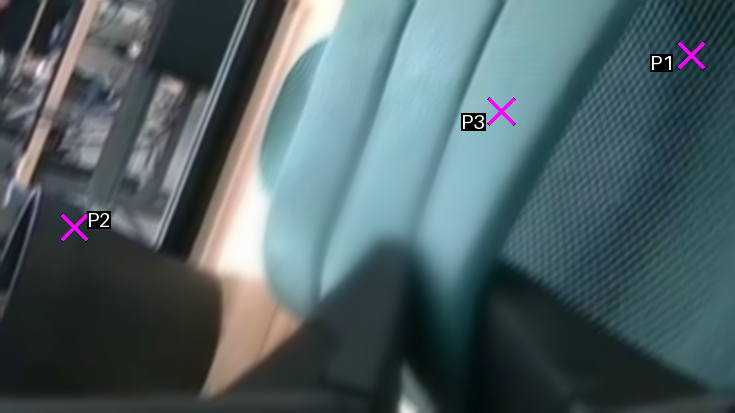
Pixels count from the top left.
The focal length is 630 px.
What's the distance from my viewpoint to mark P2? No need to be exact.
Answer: 12 in.
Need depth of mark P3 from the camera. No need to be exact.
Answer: 3 in.
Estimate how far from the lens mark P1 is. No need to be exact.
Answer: 4 in.
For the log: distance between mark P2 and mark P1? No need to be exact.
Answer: 11 in.
